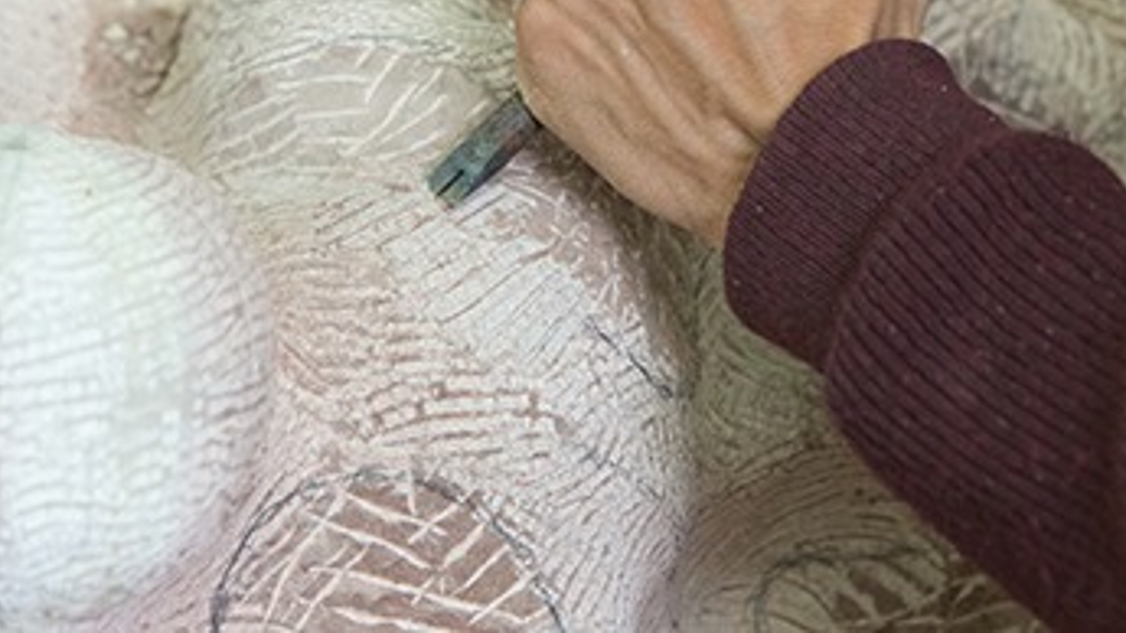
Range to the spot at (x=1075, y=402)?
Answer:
The spot at (x=1075, y=402) sits about 109.3cm away.
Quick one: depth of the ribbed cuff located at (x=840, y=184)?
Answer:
Around 113.5cm.
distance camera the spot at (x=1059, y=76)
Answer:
Looks like 137.0cm.
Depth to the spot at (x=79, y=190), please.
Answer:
Roughly 111.9cm.
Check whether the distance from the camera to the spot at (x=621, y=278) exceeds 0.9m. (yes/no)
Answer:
Yes.
